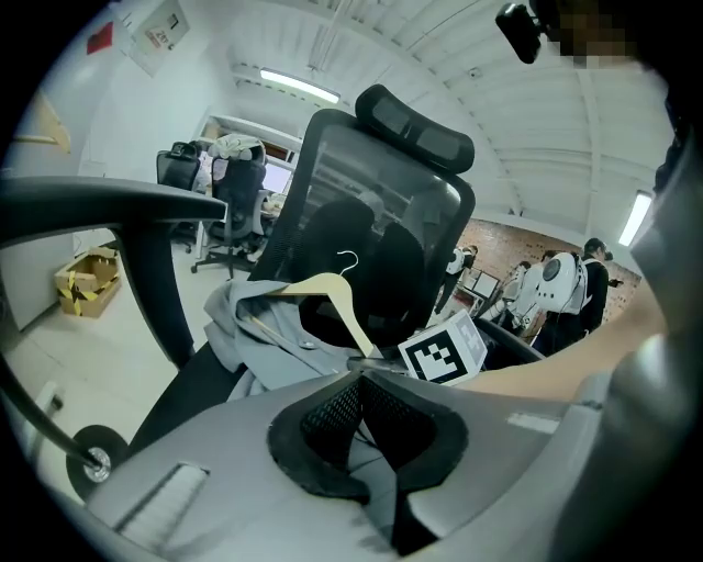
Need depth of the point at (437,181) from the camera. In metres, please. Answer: 0.389
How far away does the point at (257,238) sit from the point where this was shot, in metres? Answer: 1.406
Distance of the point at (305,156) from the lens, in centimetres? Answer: 30.3
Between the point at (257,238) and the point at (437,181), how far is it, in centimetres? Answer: 154.9
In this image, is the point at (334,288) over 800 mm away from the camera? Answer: no
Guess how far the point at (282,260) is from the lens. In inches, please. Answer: 13.4
